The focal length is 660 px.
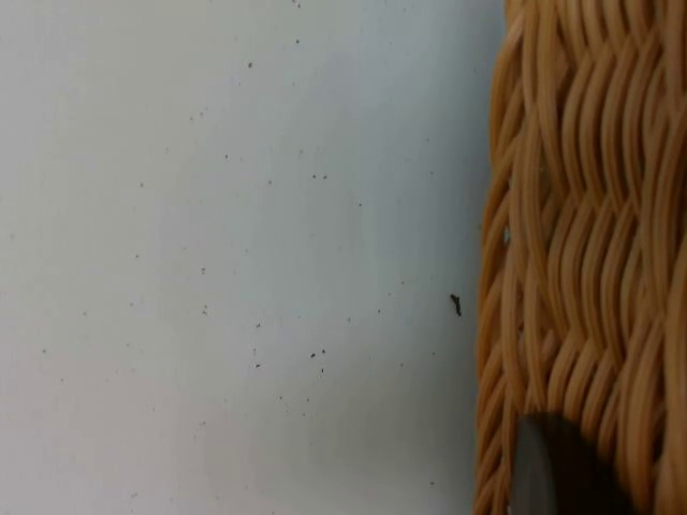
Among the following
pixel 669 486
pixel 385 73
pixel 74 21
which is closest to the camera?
pixel 669 486

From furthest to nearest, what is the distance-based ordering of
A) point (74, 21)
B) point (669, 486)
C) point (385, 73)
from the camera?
point (385, 73) → point (74, 21) → point (669, 486)

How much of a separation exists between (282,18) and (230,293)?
80mm

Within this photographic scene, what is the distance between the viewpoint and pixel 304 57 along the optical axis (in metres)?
0.193

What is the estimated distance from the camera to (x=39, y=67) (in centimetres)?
15.2

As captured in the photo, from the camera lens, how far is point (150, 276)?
6.78 inches

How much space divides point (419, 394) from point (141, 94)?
0.440 ft

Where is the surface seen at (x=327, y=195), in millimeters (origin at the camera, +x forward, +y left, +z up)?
(202, 6, 23)

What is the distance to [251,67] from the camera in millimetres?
185

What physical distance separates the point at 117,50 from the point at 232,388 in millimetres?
95

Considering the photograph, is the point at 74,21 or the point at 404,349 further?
the point at 404,349

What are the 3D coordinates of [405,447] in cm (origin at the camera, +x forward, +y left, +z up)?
(23.1, -2.0, -6.3)

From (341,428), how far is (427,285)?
0.186ft

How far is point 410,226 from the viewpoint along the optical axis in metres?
0.223

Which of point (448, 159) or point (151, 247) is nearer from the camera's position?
point (151, 247)

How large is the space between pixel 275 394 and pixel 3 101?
0.105m

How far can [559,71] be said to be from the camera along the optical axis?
0.389 feet

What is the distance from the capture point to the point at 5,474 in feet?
0.507

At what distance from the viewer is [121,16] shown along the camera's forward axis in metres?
0.163

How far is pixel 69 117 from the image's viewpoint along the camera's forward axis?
0.157 m

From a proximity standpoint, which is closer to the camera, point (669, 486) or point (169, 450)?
point (669, 486)

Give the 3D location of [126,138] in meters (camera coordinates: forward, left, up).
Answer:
(0.165, 0.055, 0.033)

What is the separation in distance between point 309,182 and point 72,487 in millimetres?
104
